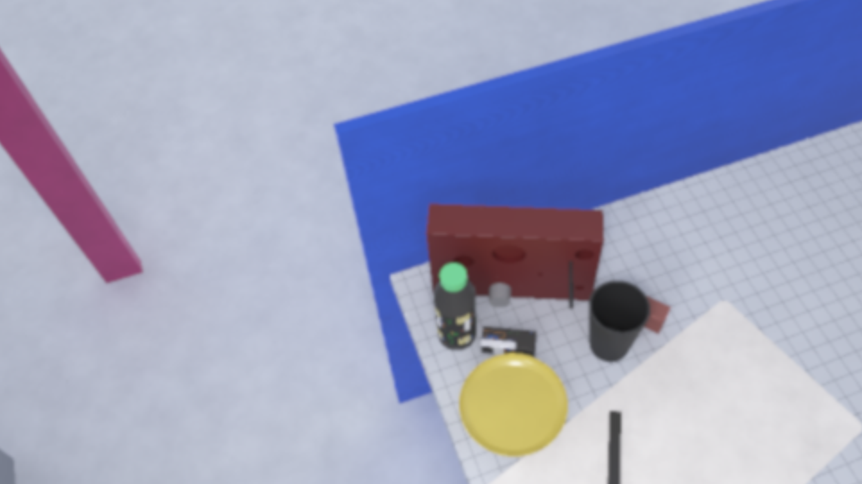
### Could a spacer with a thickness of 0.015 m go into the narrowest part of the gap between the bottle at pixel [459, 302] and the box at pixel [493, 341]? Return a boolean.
false

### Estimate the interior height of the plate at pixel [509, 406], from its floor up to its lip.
about 0.011 m

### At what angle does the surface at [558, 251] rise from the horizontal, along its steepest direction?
about 90 deg

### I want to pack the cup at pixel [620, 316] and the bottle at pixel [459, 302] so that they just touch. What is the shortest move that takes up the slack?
about 0.135 m

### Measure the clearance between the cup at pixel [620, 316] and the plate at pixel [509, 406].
about 0.058 m

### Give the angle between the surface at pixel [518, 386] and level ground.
about 0 deg

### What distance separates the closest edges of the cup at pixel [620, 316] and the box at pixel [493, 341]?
about 0.065 m

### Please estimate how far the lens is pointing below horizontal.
about 56 deg

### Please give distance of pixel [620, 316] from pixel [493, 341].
about 0.164 m

